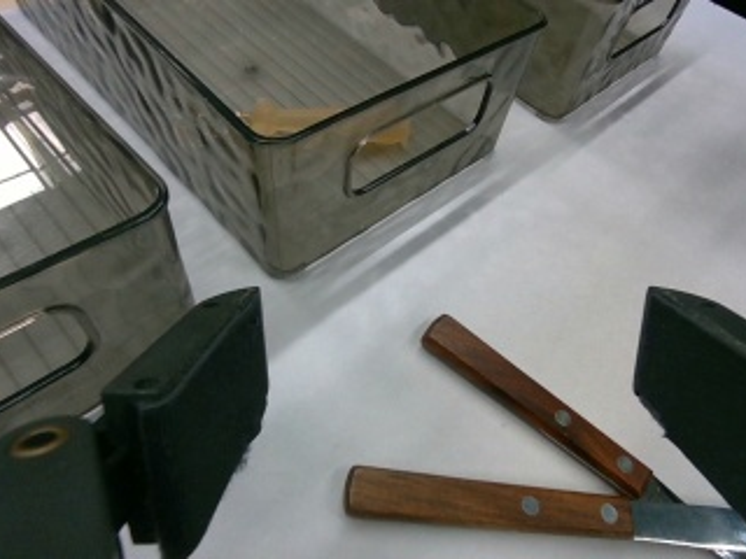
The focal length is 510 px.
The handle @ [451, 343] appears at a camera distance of 198mm.
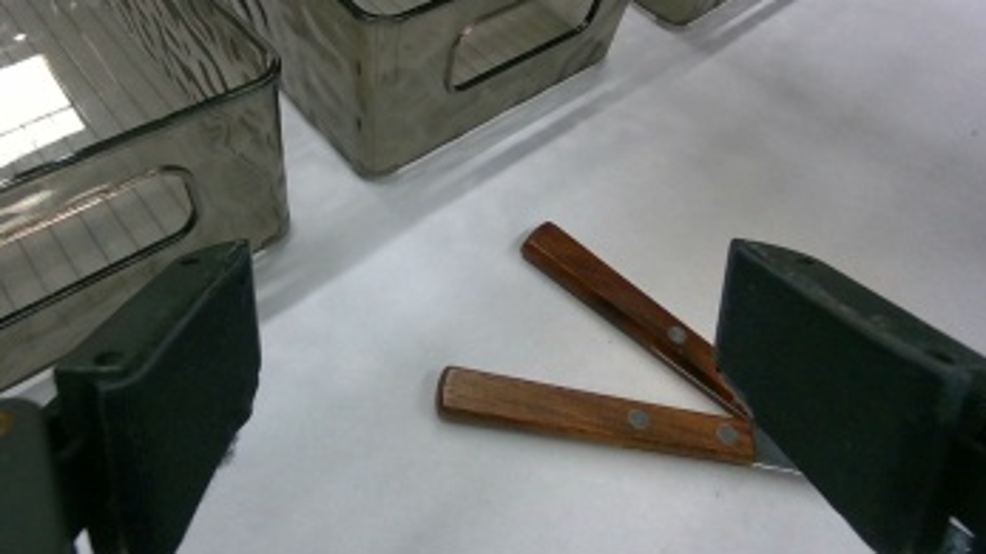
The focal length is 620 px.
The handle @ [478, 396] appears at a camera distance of 186mm.
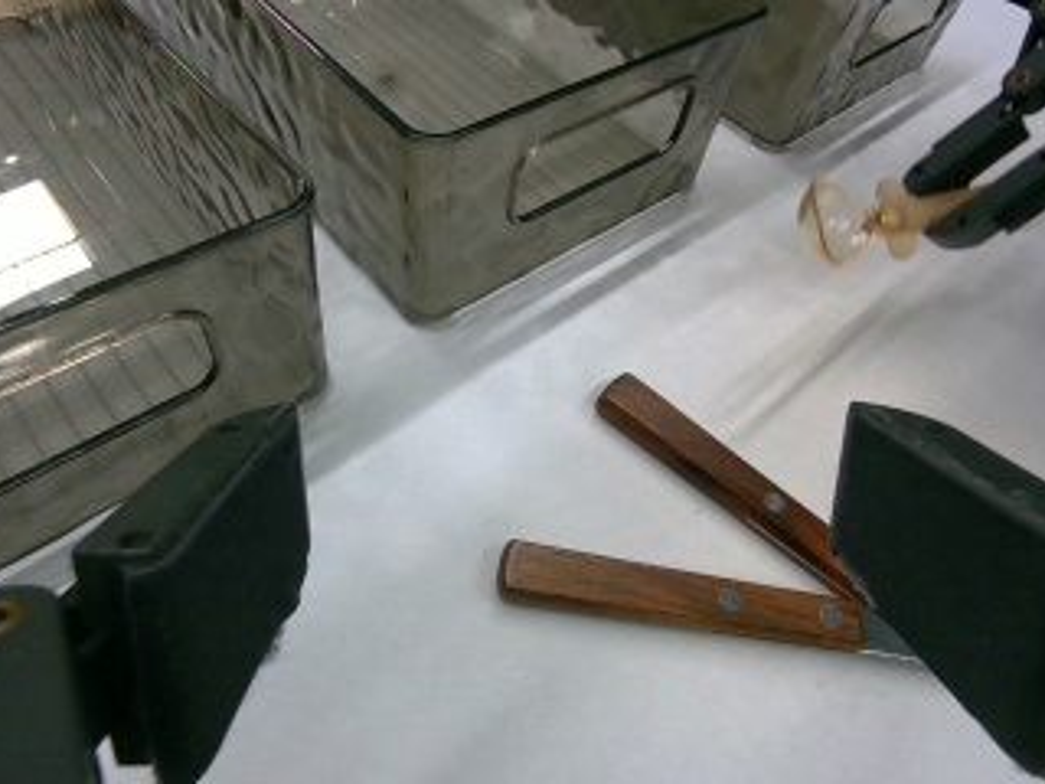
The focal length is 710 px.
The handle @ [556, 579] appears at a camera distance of 185mm.
